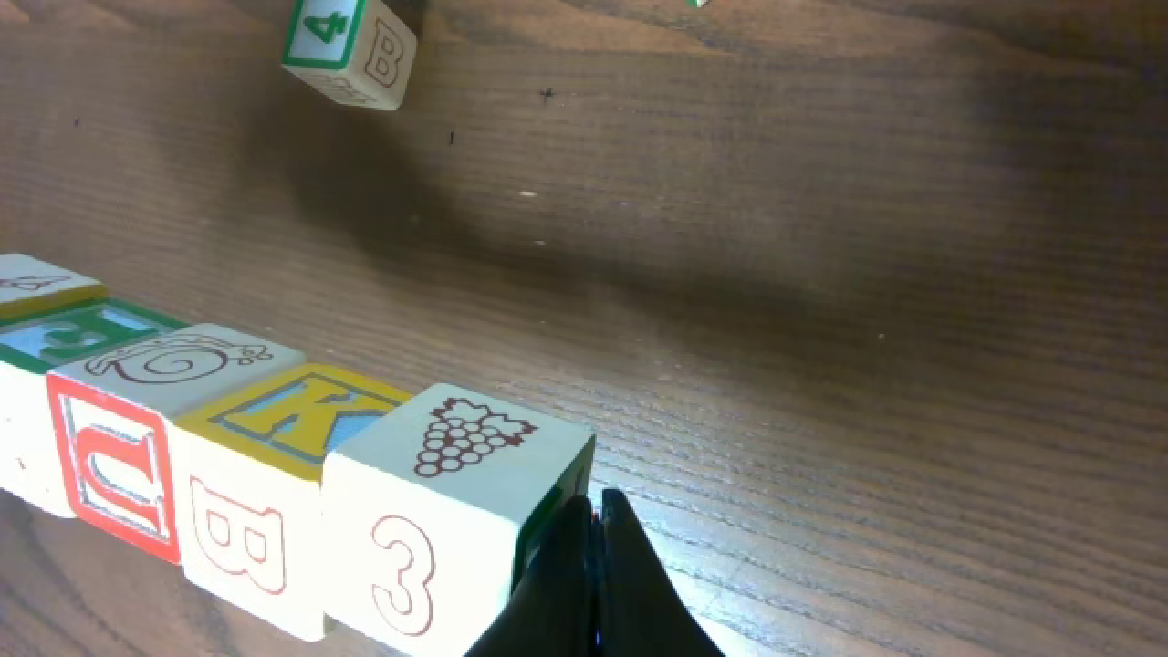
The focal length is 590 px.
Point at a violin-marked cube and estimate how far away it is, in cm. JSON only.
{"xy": [258, 438], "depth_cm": 9.5}
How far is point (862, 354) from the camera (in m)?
0.163
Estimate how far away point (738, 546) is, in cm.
16.8
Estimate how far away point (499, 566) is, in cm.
7.9
